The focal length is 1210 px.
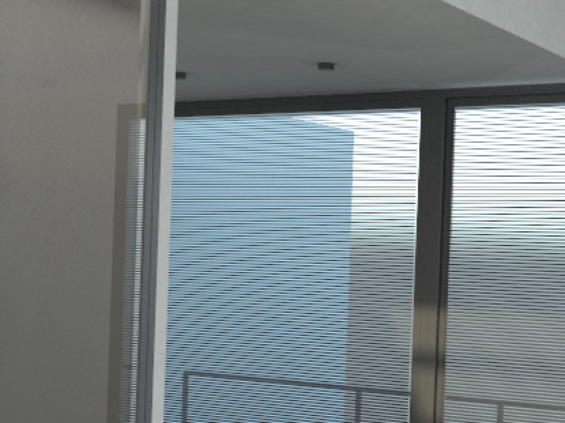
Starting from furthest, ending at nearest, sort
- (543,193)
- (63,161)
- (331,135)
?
(331,135) → (543,193) → (63,161)

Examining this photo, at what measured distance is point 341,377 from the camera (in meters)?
6.90

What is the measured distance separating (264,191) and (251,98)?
1.86 ft

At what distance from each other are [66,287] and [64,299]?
3cm

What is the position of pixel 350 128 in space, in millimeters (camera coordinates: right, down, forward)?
(393, -474, 6942)

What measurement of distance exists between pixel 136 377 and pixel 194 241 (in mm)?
4221

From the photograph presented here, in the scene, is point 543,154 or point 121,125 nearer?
point 121,125

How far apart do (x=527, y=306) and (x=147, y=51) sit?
351cm

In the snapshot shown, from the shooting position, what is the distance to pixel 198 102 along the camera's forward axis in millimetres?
7566

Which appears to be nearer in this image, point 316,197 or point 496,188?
point 496,188

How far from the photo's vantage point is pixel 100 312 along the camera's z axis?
10.5 feet

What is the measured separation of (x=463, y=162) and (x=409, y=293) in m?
0.78

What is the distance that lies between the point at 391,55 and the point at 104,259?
278 centimetres

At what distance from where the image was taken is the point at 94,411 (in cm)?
317

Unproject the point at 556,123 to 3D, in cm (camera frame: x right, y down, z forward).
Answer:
(142, -46, 623)

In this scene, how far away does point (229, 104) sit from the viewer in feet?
24.4

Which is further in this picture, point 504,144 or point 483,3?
point 504,144

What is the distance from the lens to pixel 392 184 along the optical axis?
6.78 metres

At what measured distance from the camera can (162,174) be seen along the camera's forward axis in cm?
339

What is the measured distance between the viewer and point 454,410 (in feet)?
21.2

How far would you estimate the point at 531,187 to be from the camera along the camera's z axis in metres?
6.28

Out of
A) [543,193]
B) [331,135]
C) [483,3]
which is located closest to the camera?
[483,3]

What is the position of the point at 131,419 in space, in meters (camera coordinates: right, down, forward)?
(-0.41, 0.57, 3.29)
